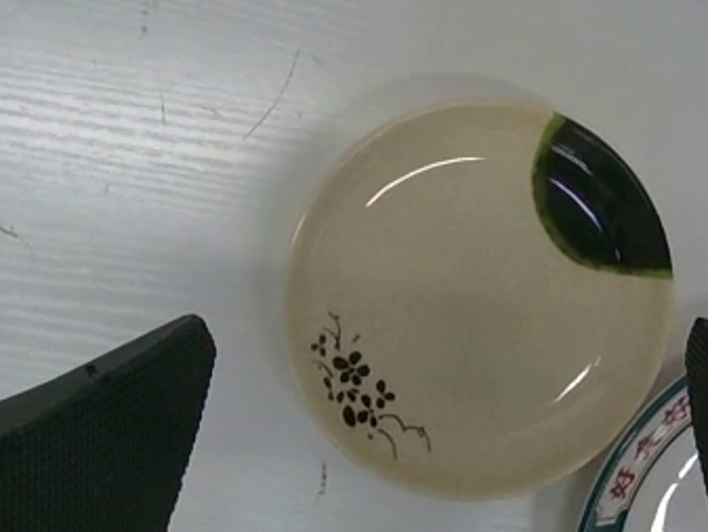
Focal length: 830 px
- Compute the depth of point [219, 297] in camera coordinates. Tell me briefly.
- Around 31.3 centimeters.
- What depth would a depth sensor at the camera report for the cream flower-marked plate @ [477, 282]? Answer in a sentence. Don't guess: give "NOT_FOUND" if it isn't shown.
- Its depth is about 31.5 centimeters.
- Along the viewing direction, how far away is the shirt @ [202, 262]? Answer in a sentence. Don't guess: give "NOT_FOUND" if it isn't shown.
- NOT_FOUND
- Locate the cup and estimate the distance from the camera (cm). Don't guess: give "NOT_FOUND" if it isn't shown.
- NOT_FOUND
